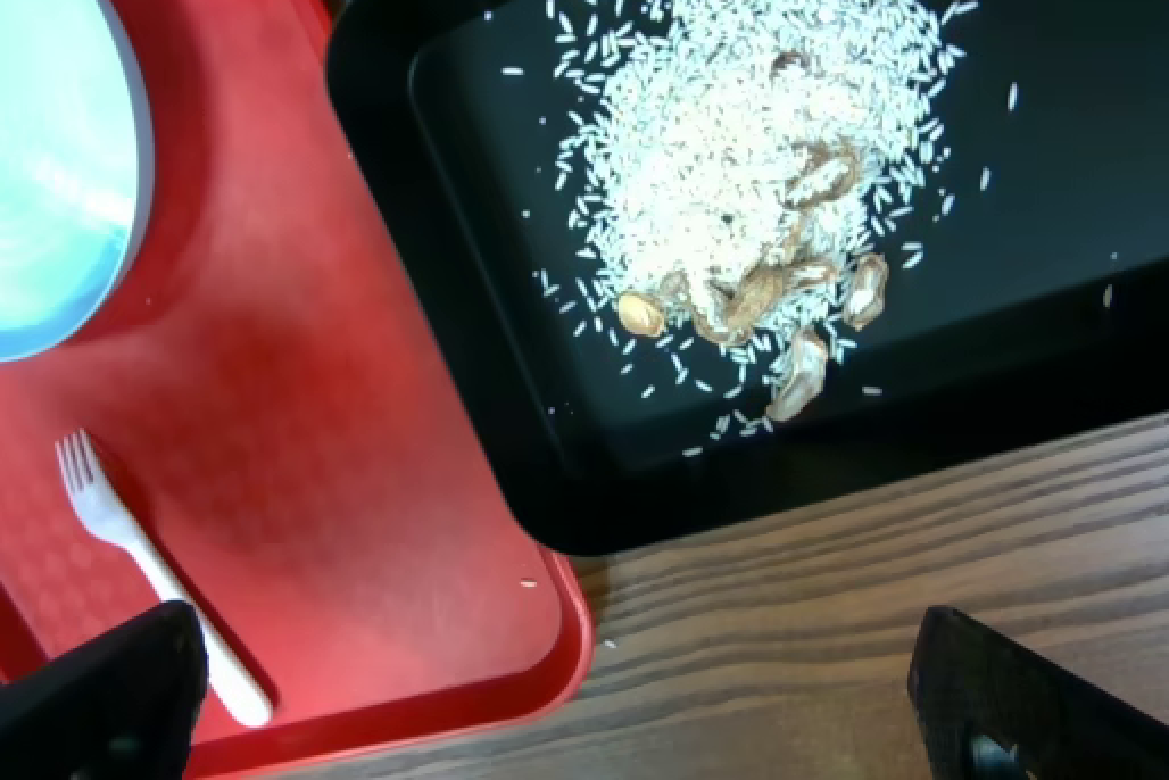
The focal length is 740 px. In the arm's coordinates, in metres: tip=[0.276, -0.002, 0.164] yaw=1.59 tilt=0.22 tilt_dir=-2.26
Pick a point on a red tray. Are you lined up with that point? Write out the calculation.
Red tray: pixel (253, 383)
Spot straight below the gripper: (643, 335)
Error right in the picture ≈ -0.155 m
Error up in the picture ≈ -0.028 m
Picture right, in the arm's axes = (cos(yaw), sin(yaw)) = (cos(1.59), sin(1.59)) = (-0.019, 1.000)
Picture up, in the arm's axes = (-sin(yaw), cos(yaw)) = (-1.000, -0.019)
Move = error right · picture right + error up · picture up = -0.155 · (-0.019, 1.000) + (-0.028) · (-1.000, -0.019) = (0.031, -0.154) m
Target = tip + move = (0.276, -0.002) + (0.031, -0.154) = (0.307, -0.156) m
Distance to move = √(0.031² + (-0.154)²) = 0.157 m
Lined up (within 0.02 m)? 0.157 ≥ 0.02, so no
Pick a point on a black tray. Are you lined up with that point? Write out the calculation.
Black tray: pixel (1138, 155)
Spot straight below the gripper: (643, 335)
Error right in the picture ≈ 0.142 m
Error up in the picture ≈ 0.061 m
Picture right, in the arm's axes = (cos(yaw), sin(yaw)) = (cos(1.59), sin(1.59)) = (-0.019, 1.000)
Picture up, in the arm's axes = (-sin(yaw), cos(yaw)) = (-1.000, -0.019)
Move = error right · picture right + error up · picture up = 0.142 · (-0.019, 1.000) + 0.061 · (-1.000, -0.019) = (-0.064, 0.141) m
Target = tip + move = (0.276, -0.002) + (-0.064, 0.141) = (0.212, 0.139) m
Distance to move = √((-0.064)² + 0.141²) = 0.155 m
Lined up (within 0.02 m)? 0.155 ≥ 0.02, so no
